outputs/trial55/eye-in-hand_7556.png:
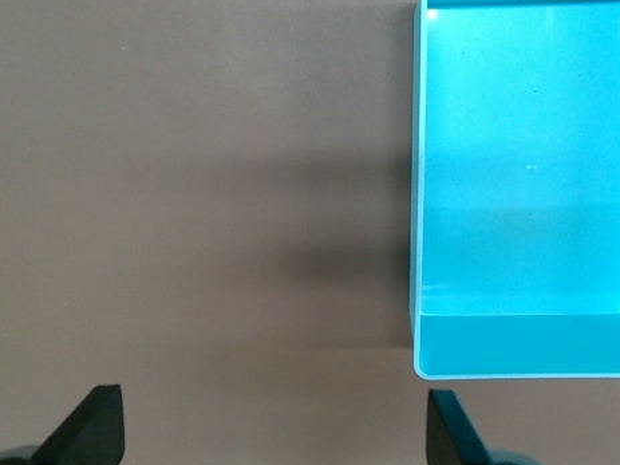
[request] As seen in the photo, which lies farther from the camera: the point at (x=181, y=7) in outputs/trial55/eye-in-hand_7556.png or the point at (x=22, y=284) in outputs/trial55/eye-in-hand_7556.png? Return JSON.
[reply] {"estimate": "point at (x=22, y=284) in outputs/trial55/eye-in-hand_7556.png"}
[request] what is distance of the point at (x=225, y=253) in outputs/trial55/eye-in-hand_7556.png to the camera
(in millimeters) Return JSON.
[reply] {"estimate_mm": 524}
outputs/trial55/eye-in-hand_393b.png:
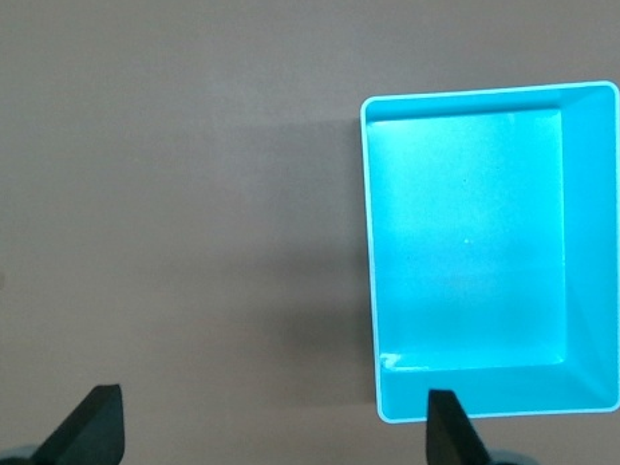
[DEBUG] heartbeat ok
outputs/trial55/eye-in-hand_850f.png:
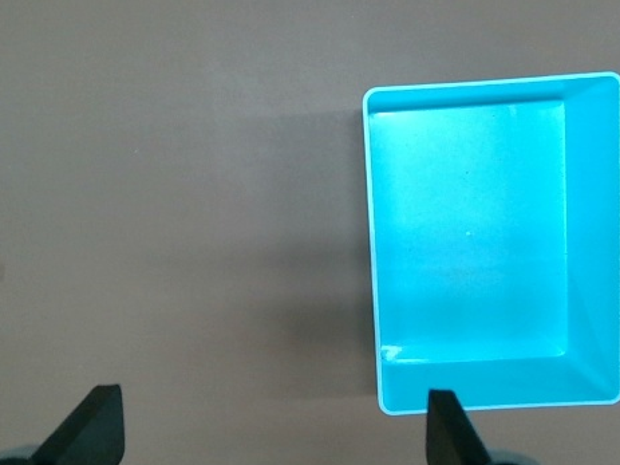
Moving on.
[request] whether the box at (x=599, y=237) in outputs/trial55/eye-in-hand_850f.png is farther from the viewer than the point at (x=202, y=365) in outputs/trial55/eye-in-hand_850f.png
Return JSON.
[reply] {"estimate": false}
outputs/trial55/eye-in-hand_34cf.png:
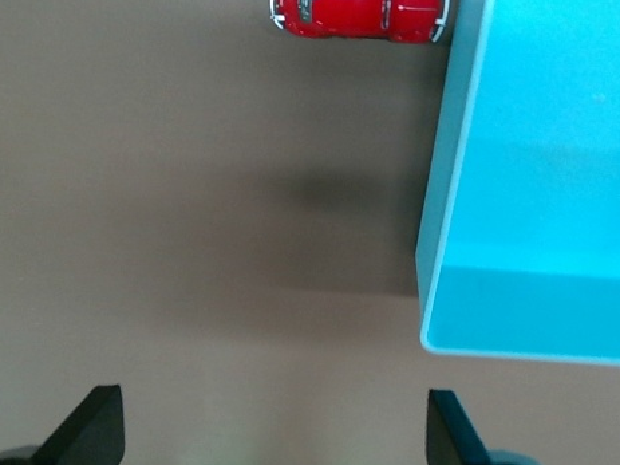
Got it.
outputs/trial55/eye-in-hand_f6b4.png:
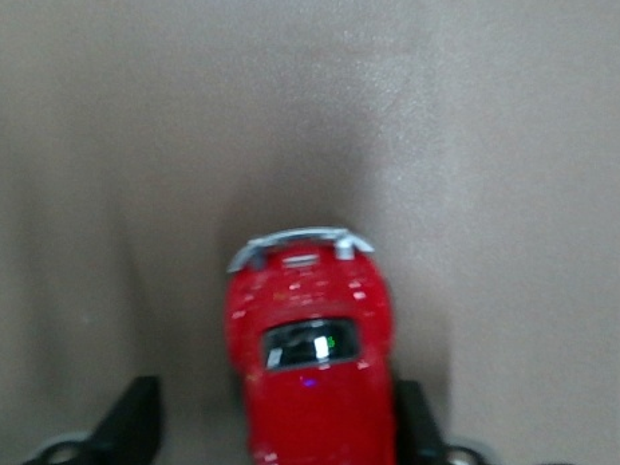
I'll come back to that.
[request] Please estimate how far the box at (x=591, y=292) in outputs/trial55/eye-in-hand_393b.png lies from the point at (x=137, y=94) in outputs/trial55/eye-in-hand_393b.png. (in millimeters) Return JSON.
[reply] {"estimate_mm": 544}
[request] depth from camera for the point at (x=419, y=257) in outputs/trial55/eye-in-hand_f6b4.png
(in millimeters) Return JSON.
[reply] {"estimate_mm": 159}
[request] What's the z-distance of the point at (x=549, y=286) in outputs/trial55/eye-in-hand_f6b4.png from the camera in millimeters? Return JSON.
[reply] {"estimate_mm": 162}
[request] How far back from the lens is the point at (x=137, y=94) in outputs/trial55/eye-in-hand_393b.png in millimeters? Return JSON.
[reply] {"estimate_mm": 591}
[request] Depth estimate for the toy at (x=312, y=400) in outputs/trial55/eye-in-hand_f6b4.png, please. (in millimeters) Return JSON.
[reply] {"estimate_mm": 126}
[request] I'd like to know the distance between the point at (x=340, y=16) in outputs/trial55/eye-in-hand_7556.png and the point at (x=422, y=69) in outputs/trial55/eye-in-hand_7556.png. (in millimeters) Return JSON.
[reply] {"estimate_mm": 122}
